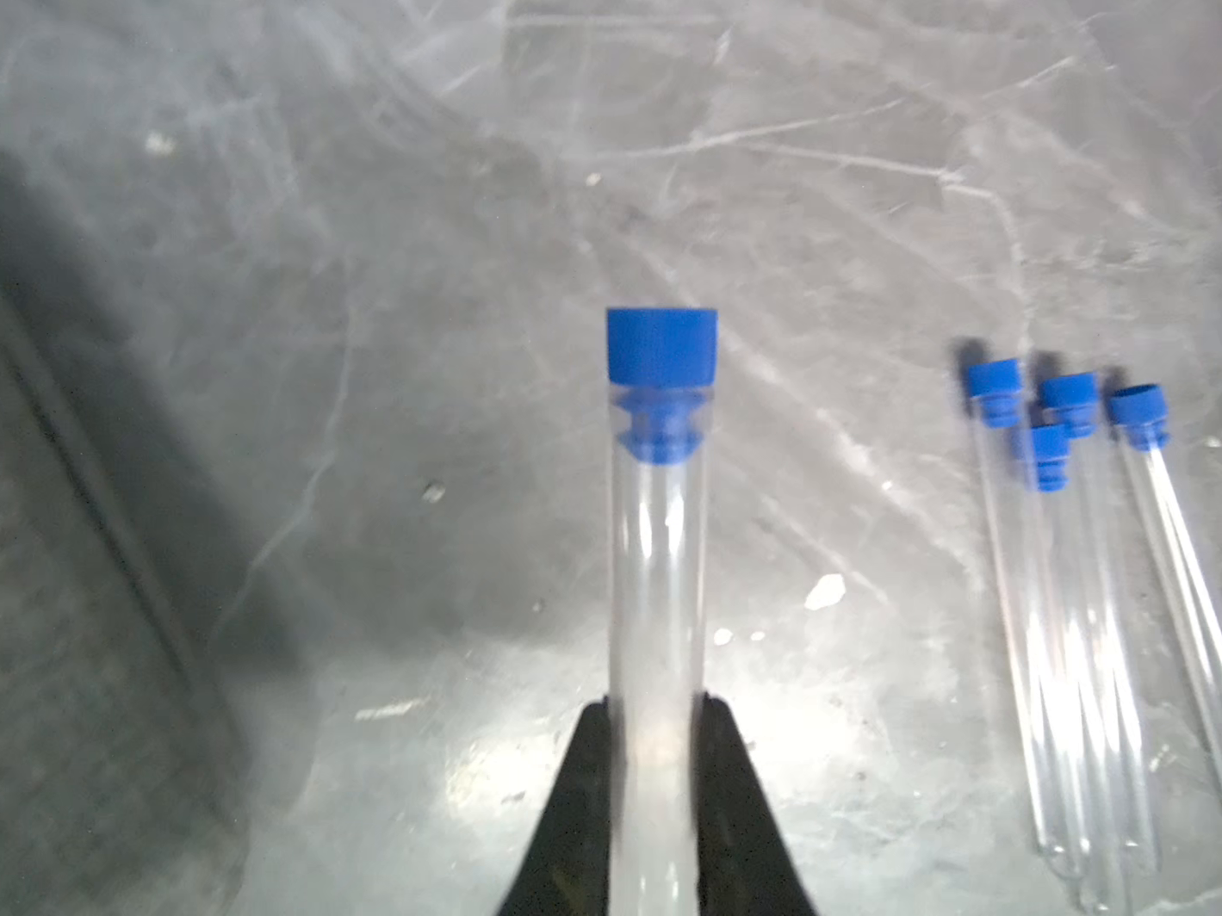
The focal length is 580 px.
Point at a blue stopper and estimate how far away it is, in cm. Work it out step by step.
Position in the image: (1138, 408)
Edges: (1134, 387), (1144, 451)
Apparent span = √((1144 − 1134)² + (451 − 387)²) = 65 px
Physical span ≈ 2.2 cm
Distance = focal length × physical span / apparent span = 580 × 2.2 / 65 = 19.6 cm
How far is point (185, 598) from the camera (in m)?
0.14
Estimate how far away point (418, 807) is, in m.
0.15
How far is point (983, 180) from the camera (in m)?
0.21
